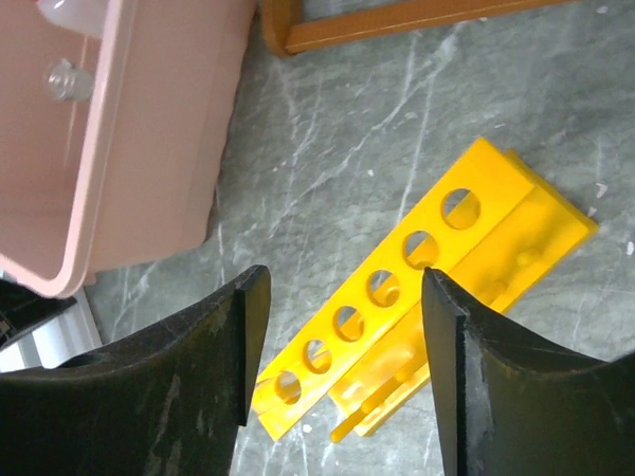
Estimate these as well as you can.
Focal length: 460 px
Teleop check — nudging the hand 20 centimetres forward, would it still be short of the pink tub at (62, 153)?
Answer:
Yes
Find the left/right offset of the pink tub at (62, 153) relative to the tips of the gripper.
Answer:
I'd say 30.4 centimetres to the left.
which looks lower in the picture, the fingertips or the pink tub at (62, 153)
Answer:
In the picture, the fingertips appear lower than the pink tub at (62, 153).
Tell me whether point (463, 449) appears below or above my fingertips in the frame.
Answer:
Point (463, 449) appears below the fingertips in the frame.
